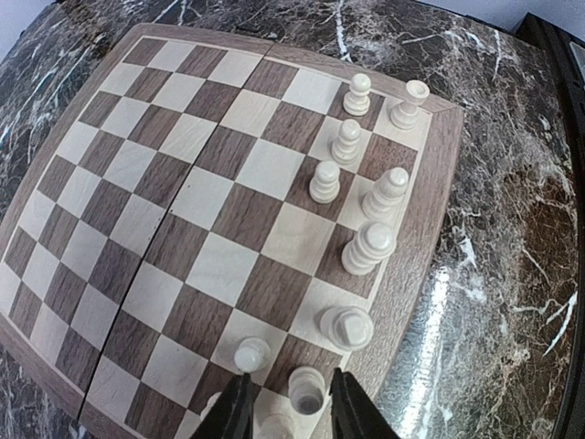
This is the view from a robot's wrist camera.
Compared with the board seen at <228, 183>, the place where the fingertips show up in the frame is lower.
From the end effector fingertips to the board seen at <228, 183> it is 114 mm.
